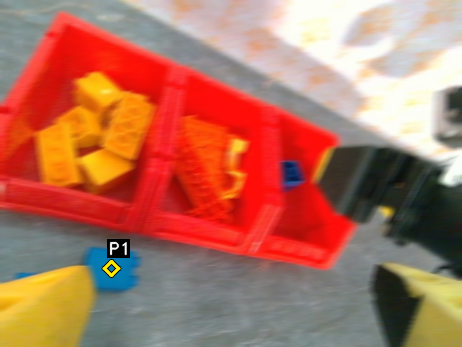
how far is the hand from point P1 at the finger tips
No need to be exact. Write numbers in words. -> Seven inches
